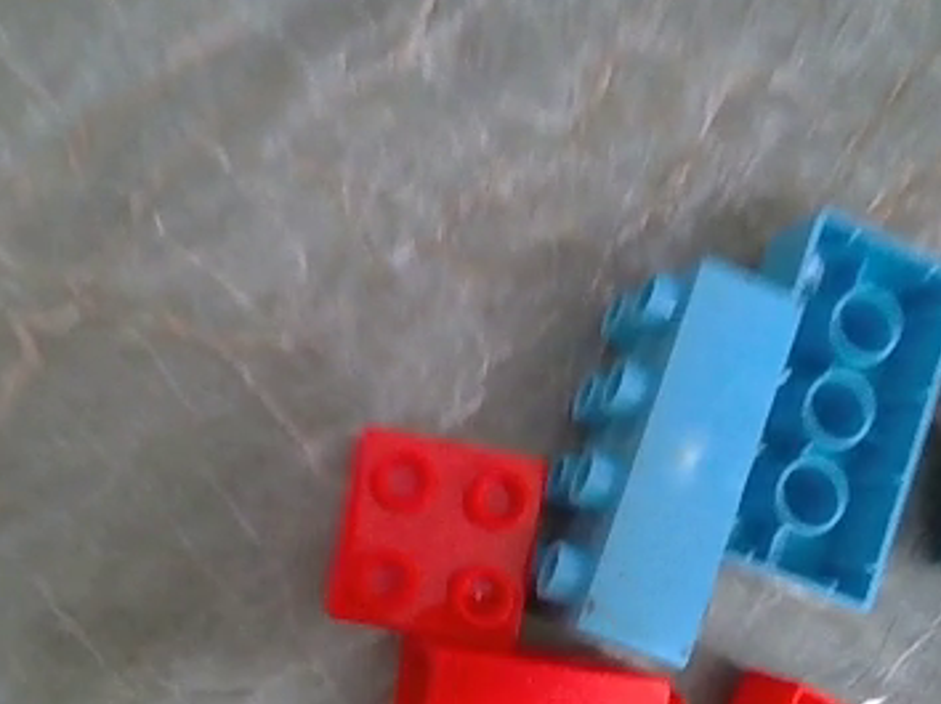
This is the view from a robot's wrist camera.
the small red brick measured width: 3.3 centimetres
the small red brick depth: 17.0 centimetres
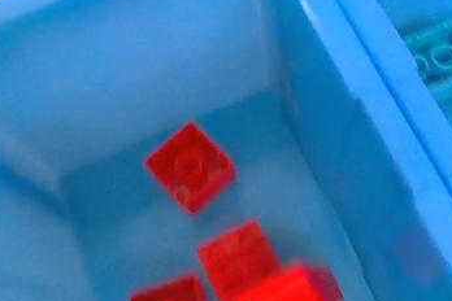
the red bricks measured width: 3.6 centimetres
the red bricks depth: 24.8 centimetres
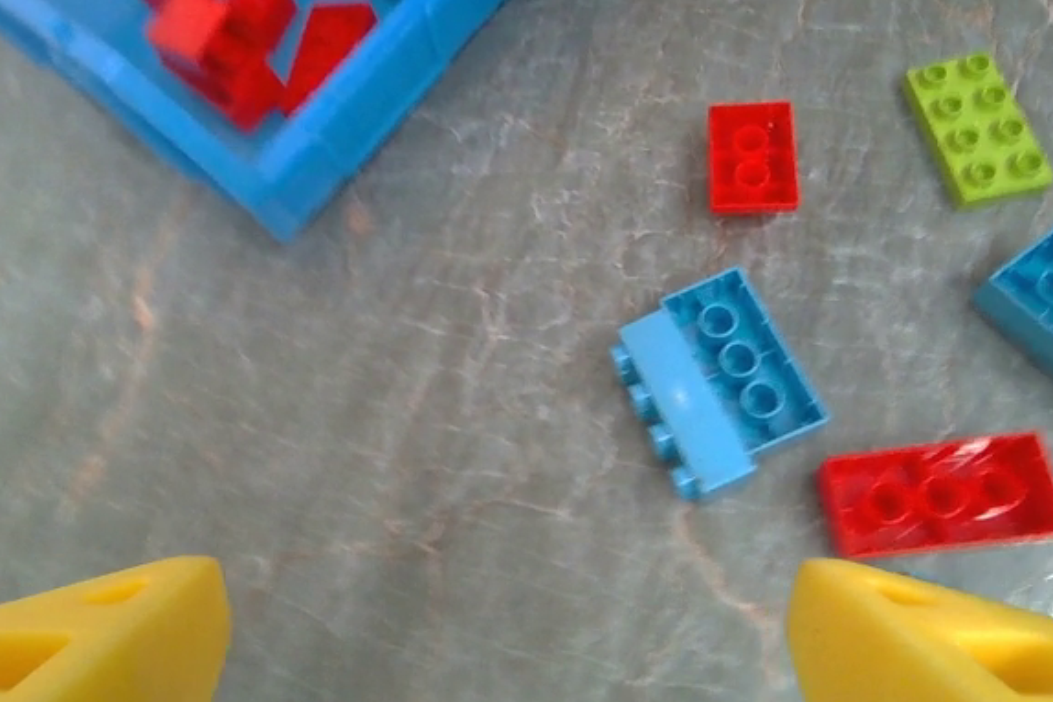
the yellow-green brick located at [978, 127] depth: 27.8 centimetres
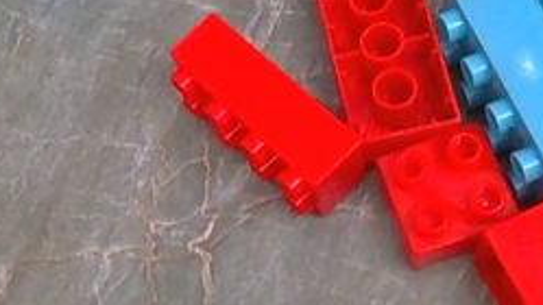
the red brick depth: 25.1 centimetres
